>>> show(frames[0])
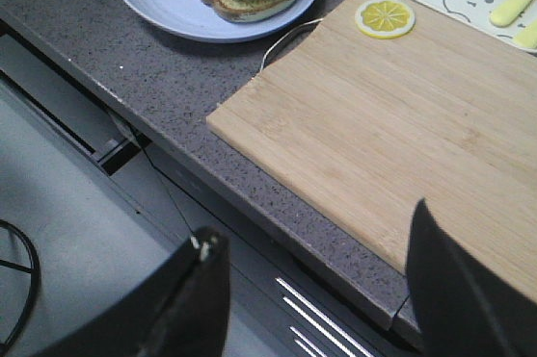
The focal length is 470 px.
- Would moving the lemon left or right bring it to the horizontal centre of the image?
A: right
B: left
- B: left
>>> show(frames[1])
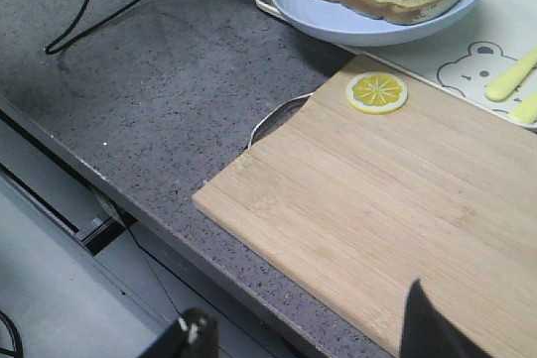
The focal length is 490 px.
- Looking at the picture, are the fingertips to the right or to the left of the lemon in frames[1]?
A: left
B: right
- A: left
